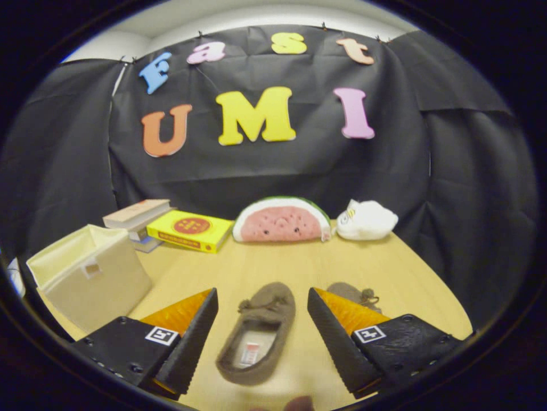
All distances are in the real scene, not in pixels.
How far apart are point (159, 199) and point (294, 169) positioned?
2.422 ft

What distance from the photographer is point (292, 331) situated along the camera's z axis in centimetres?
23.9

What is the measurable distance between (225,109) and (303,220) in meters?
0.68

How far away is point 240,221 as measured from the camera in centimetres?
55.3

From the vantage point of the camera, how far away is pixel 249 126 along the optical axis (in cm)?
75.8

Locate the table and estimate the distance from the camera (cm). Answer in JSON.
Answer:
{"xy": [411, 268], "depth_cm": 36.4}

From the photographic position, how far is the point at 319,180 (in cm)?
80.0

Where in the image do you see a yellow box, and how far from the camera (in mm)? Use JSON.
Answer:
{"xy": [190, 229], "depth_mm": 545}

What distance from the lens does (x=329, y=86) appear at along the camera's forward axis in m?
0.66

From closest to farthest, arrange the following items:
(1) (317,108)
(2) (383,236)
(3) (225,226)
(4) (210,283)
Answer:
(4) (210,283) → (2) (383,236) → (3) (225,226) → (1) (317,108)

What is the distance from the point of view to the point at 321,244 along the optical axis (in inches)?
21.71

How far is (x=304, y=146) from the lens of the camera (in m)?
0.76

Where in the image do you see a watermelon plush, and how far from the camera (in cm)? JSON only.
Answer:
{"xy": [281, 221], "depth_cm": 53.4}

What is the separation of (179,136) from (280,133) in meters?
0.51

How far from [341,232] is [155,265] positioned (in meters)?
0.57

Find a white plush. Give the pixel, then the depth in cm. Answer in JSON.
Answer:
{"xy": [366, 220], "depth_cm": 49.7}

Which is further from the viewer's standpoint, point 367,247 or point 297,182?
point 297,182

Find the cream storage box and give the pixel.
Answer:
[92,274]

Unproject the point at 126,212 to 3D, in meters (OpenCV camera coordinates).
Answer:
(-0.591, 0.030, 0.561)

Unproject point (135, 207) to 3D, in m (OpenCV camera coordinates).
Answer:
(-0.592, 0.007, 0.628)

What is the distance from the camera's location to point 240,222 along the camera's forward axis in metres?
0.55

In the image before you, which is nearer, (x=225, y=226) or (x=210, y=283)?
(x=210, y=283)
